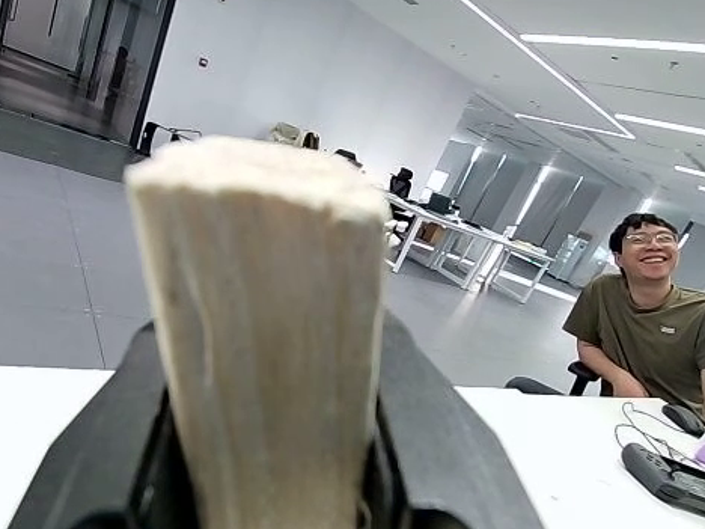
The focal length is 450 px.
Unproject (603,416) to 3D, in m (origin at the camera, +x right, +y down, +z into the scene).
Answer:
(0.526, 0.324, 1.005)

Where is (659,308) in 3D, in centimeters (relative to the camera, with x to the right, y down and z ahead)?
(93.1, 13.9, 149.7)

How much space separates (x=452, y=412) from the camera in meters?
0.061

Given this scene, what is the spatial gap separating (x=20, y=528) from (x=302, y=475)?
3.4 centimetres

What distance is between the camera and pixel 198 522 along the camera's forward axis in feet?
0.211

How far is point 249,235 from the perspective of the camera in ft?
0.175

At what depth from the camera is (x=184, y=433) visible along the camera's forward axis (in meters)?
0.058

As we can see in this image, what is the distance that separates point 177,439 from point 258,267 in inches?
1.05

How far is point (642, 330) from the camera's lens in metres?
1.512

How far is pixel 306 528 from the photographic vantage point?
2.52 inches

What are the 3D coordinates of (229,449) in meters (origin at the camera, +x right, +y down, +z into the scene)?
(-0.017, 0.025, 0.059)

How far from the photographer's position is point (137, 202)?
0.052 m

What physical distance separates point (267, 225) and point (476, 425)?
37 millimetres

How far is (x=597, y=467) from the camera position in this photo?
0.735m

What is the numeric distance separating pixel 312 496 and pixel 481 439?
25 mm

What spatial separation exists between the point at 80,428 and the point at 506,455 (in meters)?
0.054

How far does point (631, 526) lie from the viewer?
60.4 cm

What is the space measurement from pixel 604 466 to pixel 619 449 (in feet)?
0.414
